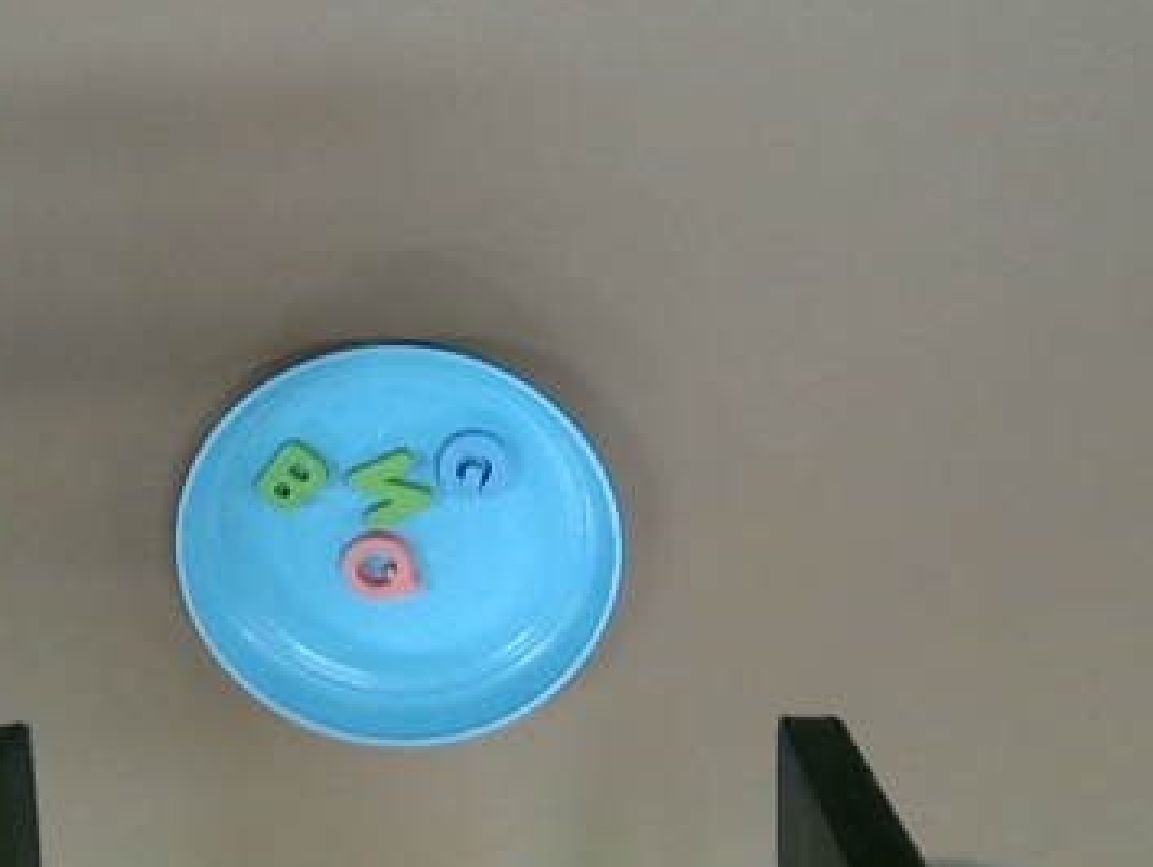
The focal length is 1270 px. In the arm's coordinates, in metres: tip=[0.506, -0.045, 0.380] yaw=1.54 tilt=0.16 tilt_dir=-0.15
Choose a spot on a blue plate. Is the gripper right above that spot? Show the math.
Blue plate: at (398, 519)
Where the gripper would land: (469, 177)
Gap right in the picture ≈ -0.035 m
Gap up in the picture ≈ -0.154 m
Picture right, in the arm's axes = (cos(yaw), sin(yaw)) = (cos(1.54), sin(1.54)) = (0.031, 1.000)
Picture up, in the arm's axes = (-sin(yaw), cos(yaw)) = (-1.000, 0.031)
Move = gap right × picture right + gap up × picture up = -0.035 × (0.031, 1.000) + (-0.154) × (-1.000, 0.031) = (0.153, -0.040) m
Target = tip + move = (0.506, -0.045) + (0.153, -0.040) = (0.659, -0.085) m
Length of the move = √(0.153² + (-0.040)²) = 0.158 m
Lined up (within 0.02 m)? 0.158 ≥ 0.02, so no
